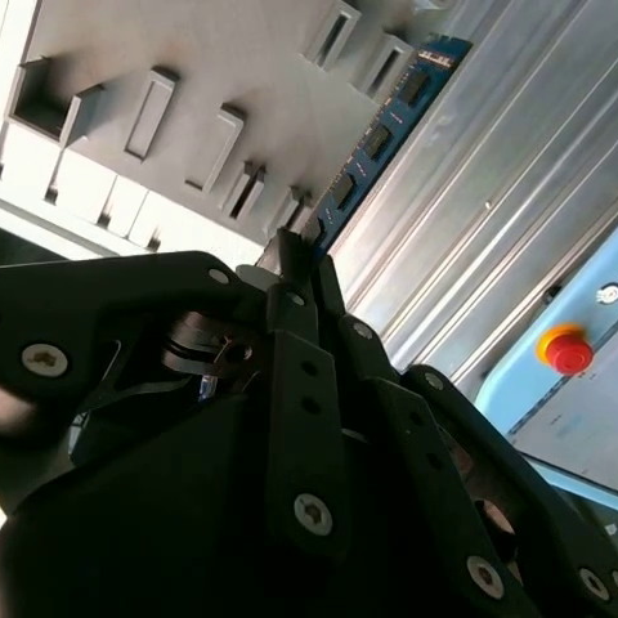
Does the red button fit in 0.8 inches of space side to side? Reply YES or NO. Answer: NO
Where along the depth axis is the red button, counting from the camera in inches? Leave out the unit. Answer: 14.2
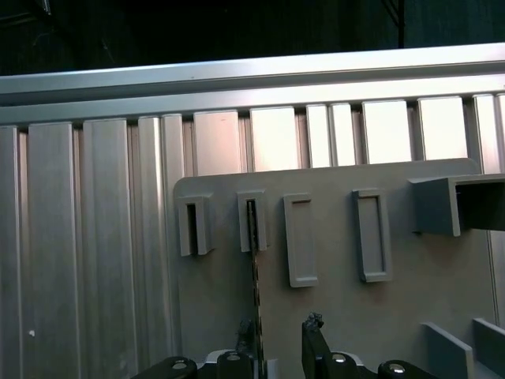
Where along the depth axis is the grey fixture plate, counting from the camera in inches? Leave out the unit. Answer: 8.2
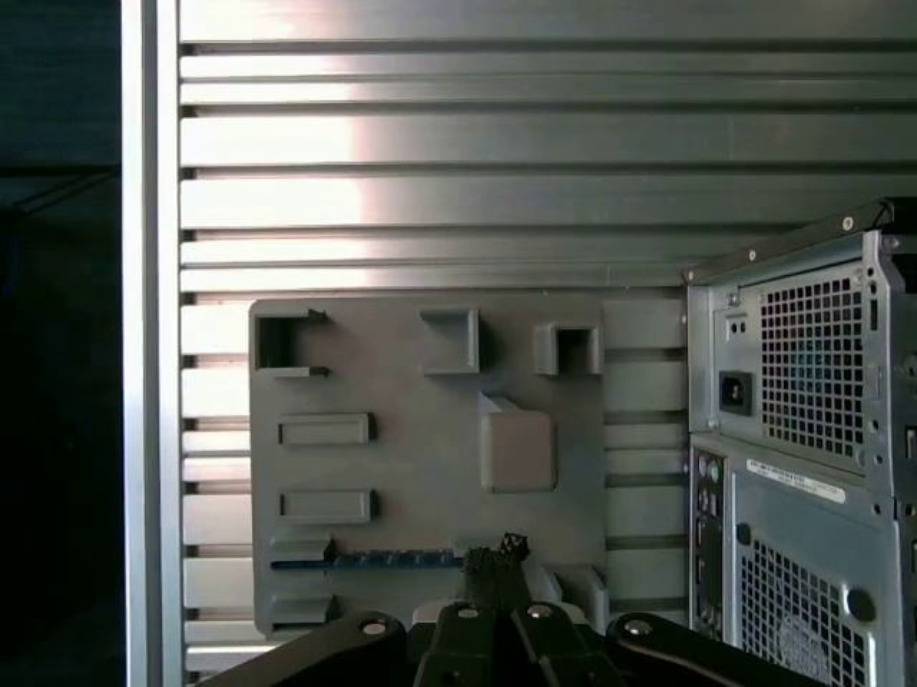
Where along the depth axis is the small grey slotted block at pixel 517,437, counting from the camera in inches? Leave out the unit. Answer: 8.4
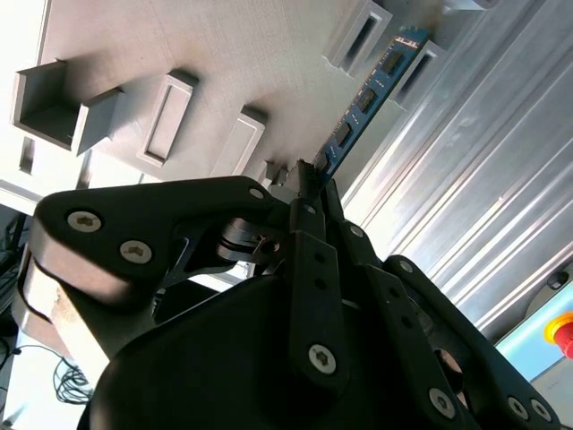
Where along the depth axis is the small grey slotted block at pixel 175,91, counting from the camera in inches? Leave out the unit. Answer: 8.2
